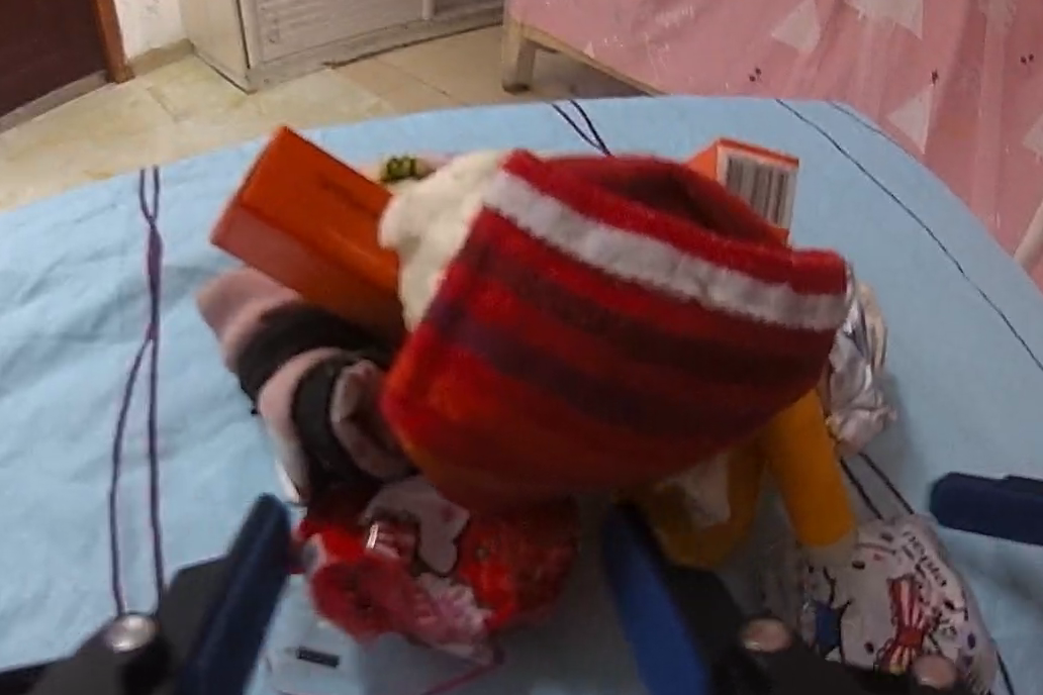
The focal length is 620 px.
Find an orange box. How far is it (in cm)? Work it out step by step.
Position in the image: (304, 217)
Opposite edges: (299, 295), (370, 179)
Span in the image = sqrt((370 - 299)^2 + (295 - 179)^2) = 136 px
True span ≈ 3.0 cm
Distance = focal length * true span / span in the image = 620 * 3.0 / 136 = 13.7 cm
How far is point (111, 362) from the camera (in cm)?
18.4
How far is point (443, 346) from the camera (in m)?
0.083
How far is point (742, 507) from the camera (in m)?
0.124
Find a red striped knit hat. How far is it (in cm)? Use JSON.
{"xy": [619, 322], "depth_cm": 7.7}
